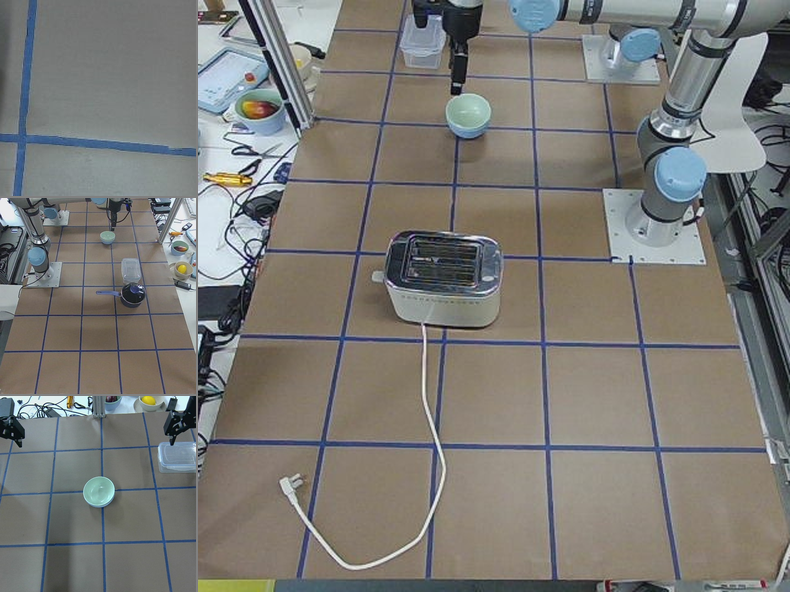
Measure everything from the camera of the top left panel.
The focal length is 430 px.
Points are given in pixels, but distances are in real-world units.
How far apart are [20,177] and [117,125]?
0.432 feet

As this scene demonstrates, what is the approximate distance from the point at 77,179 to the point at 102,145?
0.167 ft

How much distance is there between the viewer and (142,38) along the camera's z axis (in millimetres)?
510

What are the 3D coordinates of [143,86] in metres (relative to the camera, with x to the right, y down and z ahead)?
(0.054, -0.014, 0.506)

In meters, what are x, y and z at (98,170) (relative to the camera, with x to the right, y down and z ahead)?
(0.001, 0.086, 0.512)

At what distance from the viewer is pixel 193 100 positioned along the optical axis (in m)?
0.49

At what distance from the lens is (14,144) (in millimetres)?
534

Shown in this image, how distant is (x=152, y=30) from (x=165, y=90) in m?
0.07

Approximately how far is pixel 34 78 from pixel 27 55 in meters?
0.03

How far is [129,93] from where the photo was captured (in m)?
0.51

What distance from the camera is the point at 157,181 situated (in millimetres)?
497

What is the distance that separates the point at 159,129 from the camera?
0.50m

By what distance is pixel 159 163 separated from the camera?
0.50 metres

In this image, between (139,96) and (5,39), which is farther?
(5,39)

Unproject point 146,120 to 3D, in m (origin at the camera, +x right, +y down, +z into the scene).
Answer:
(0.057, 0.027, 0.504)

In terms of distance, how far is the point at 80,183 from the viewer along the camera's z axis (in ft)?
1.69

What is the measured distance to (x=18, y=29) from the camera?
1.774 ft

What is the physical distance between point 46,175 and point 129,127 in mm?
113

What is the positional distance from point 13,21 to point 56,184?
0.661 ft
